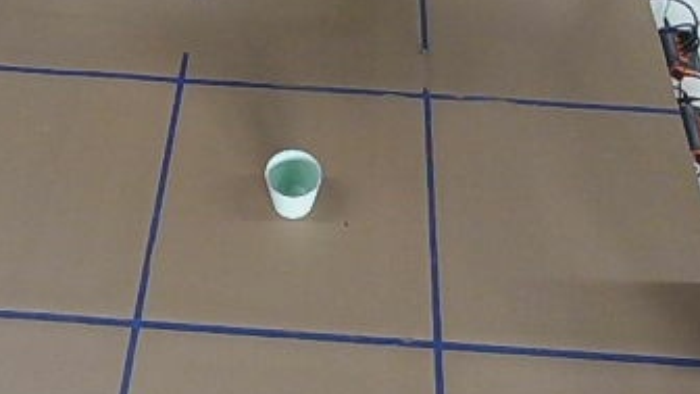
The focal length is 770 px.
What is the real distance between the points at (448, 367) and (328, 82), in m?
0.483
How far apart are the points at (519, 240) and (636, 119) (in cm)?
30.3
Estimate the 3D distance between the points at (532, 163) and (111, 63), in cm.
68.8
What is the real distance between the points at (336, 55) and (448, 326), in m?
0.480
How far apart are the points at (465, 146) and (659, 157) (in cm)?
29.2
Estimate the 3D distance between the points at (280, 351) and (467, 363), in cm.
24.2
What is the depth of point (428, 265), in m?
1.070
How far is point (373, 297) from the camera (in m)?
1.043
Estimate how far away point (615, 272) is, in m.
1.064
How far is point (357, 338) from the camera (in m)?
1.008
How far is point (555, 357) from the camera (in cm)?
99.8
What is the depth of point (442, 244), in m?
1.088
